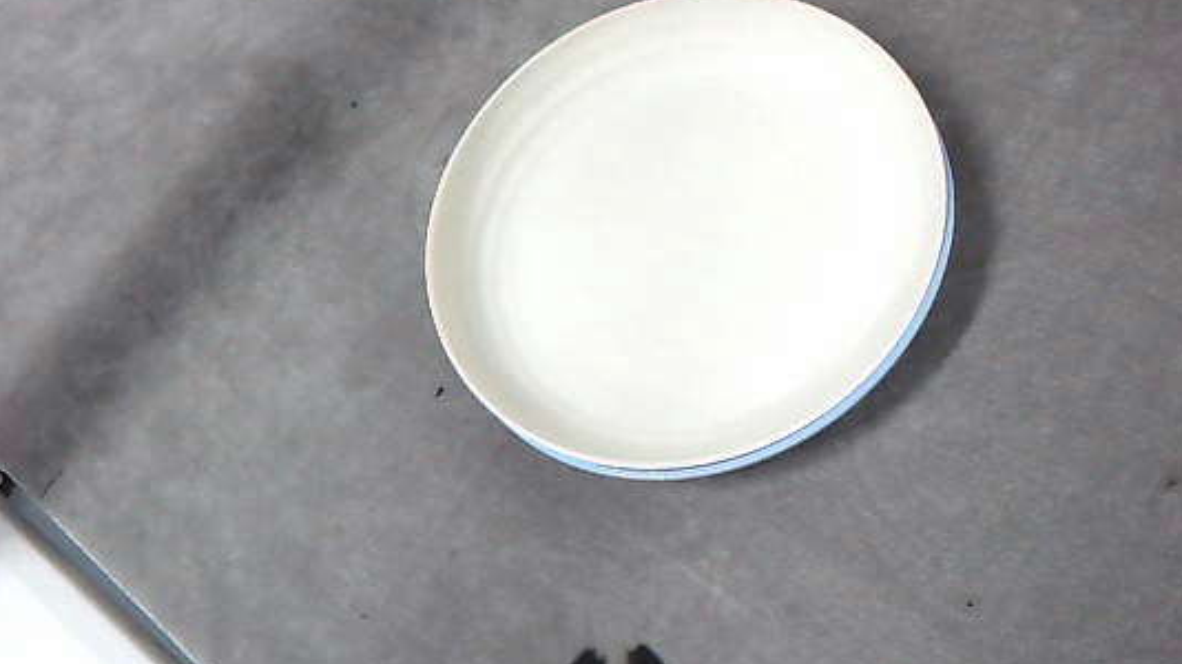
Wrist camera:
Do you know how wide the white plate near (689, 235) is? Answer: About 0.199 meters.
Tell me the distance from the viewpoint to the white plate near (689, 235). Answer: About 0.406 meters.
